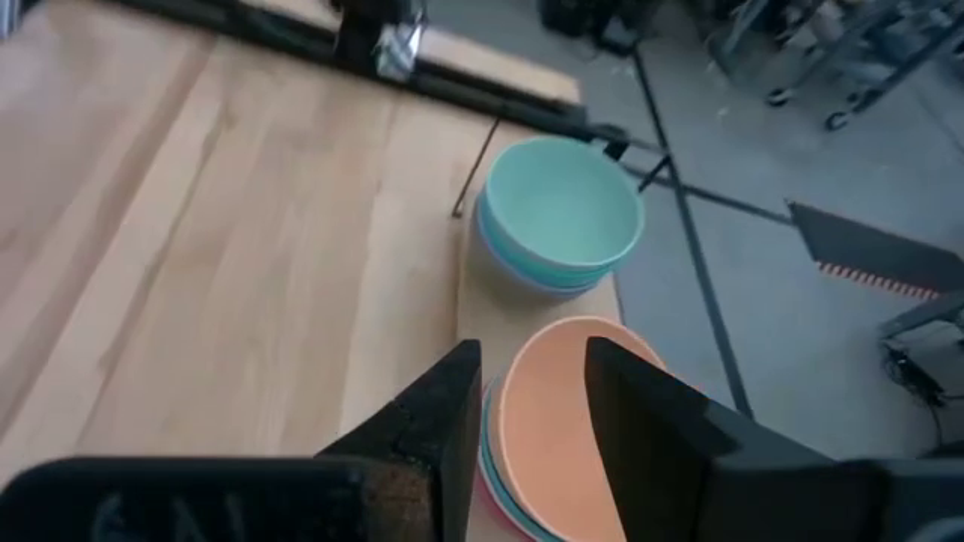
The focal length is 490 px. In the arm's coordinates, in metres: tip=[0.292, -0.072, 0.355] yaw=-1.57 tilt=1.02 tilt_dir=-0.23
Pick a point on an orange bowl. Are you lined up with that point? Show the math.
Orange bowl: pixel (565, 437)
Going straight down, the gripper lands: below the image
Gap right in the image ≈ 0.122 m
Gap up in the image ≈ 0.056 m
Image right, in the arm's axes = (cos(yaw), sin(yaw)) = (cos(-1.57), sin(-1.57)) = (0.001, -1.000)
Image up, in the arm's axes = (-sin(yaw), cos(yaw)) = (1.000, 0.001)
Move = gap right · image right + gap up · image up = 0.122 · (0.001, -1.000) + 0.056 · (1.000, 0.001) = (0.056, -0.122) m
New position = tip + move = (0.292, -0.072) + (0.056, -0.122) = (0.348, -0.194) m
Distance to move = √(0.056² + (-0.122)²) = 0.134 m
Lined up (within 0.02 m)? 0.134 ≥ 0.02, so no
